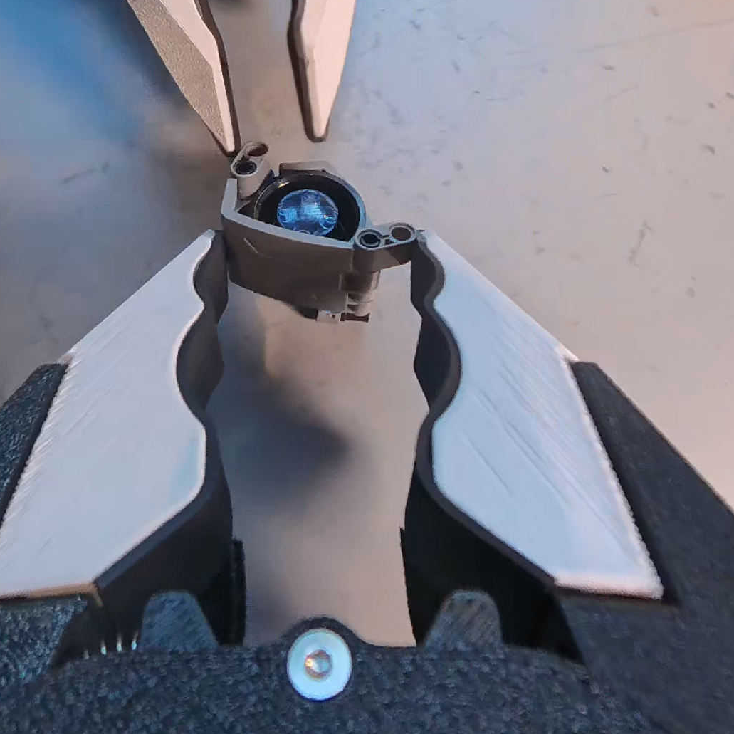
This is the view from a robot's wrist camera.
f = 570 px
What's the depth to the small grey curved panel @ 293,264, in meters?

around 0.137 m

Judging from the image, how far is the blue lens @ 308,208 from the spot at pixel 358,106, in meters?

around 0.066 m

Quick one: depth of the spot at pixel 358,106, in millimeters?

around 192 mm

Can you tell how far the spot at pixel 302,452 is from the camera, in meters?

around 0.167 m

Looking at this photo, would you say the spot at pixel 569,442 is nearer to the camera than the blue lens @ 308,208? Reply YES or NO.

YES

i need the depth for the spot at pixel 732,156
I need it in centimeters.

around 21.1 cm

